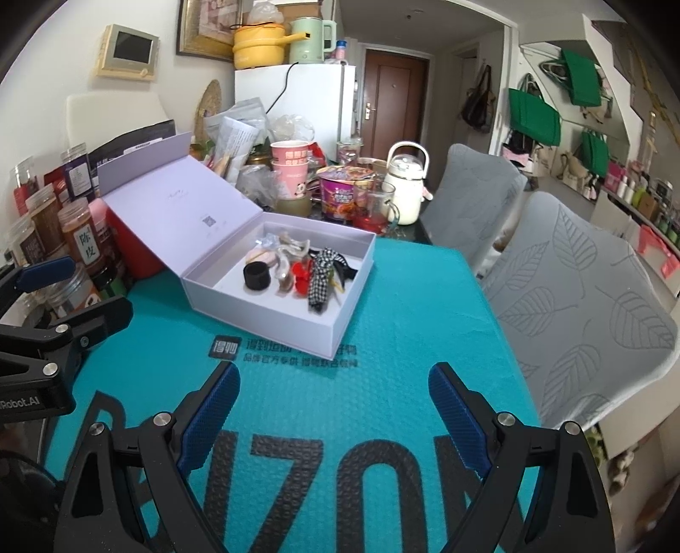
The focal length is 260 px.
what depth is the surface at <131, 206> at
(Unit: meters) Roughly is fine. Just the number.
0.31
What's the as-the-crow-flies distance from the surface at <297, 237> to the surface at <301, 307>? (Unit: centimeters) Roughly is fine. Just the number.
17
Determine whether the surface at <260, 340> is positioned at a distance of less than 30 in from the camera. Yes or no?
Yes.
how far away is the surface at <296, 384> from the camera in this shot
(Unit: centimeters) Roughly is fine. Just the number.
27
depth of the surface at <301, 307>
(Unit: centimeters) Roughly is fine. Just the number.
36
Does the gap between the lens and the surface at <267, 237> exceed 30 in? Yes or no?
No.
